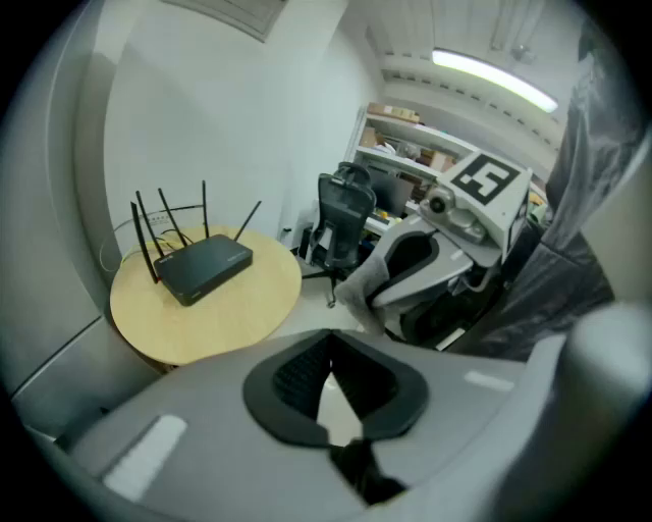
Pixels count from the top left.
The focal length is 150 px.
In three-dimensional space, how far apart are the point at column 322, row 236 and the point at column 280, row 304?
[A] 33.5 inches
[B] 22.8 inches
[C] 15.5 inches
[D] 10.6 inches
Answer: A
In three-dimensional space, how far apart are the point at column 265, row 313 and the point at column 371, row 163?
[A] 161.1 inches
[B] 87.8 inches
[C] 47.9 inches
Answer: B
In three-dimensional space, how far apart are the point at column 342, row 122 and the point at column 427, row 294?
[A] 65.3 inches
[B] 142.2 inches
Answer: A
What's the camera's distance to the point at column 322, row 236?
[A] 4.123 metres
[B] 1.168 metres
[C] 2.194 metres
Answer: B
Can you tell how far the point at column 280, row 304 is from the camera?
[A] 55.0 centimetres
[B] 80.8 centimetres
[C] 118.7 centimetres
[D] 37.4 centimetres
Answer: D
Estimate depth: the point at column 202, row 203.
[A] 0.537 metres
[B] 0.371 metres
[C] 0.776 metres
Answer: A
